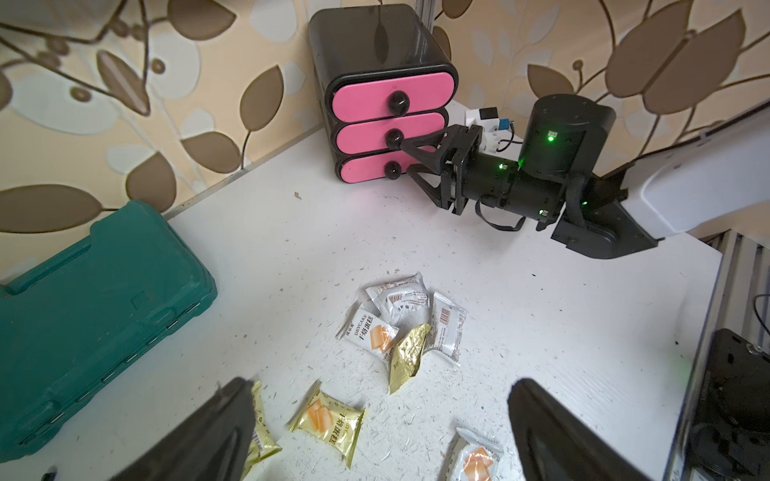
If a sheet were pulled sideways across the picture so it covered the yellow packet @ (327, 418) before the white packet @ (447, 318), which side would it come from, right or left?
left
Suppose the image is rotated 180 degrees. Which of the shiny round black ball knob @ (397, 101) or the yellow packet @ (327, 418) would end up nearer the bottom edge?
the shiny round black ball knob
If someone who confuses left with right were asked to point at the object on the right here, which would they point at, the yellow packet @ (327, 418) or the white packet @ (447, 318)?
the yellow packet
